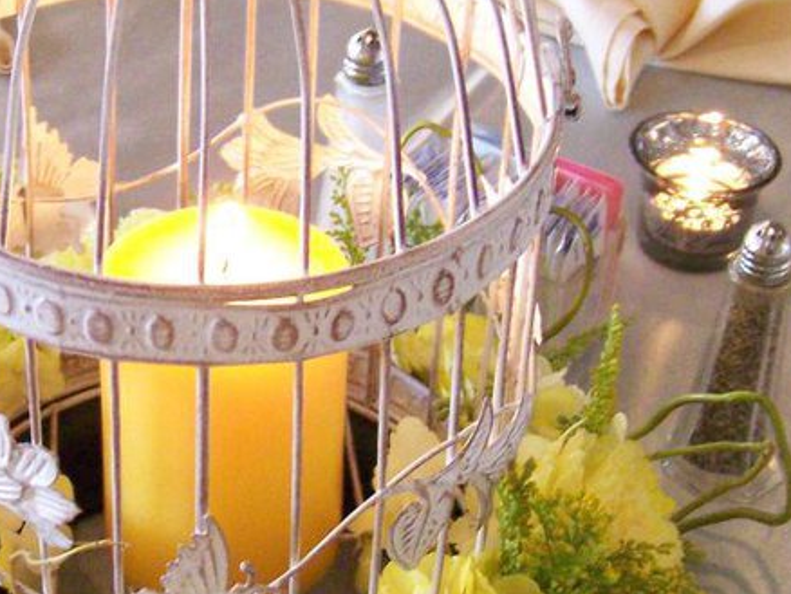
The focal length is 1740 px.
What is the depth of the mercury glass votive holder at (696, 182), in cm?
98.7
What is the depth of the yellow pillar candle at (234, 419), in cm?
71.6
